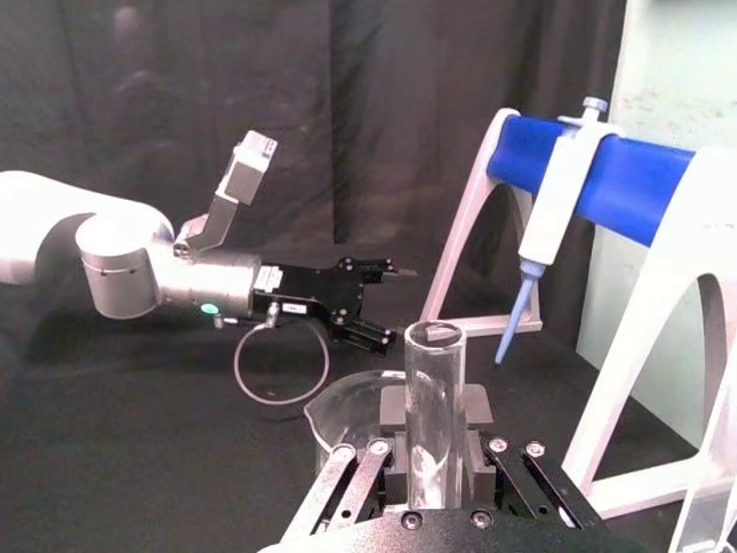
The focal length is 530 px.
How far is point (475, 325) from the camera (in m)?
0.66
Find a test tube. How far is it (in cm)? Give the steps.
Position in the image: (428, 483)
Endpoints: (405, 415), (464, 415)
Apparent size = 464 - 405 = 59 px
Real size ≈ 1.8 cm
Distance = focal length * real size / apparent size = 530 * 1.8 / 59 = 16.2 cm
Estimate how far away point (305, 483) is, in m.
0.41
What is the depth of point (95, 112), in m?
0.77
